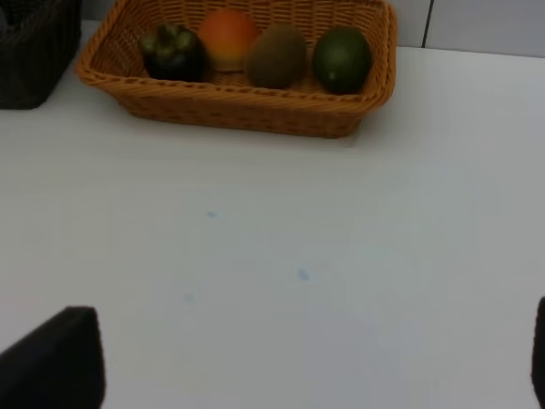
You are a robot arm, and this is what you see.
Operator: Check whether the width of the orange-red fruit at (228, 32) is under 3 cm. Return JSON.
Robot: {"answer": false}
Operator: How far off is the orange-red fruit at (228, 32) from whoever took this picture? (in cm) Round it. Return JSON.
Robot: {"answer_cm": 60}
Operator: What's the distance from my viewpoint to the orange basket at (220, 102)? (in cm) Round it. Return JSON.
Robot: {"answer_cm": 52}
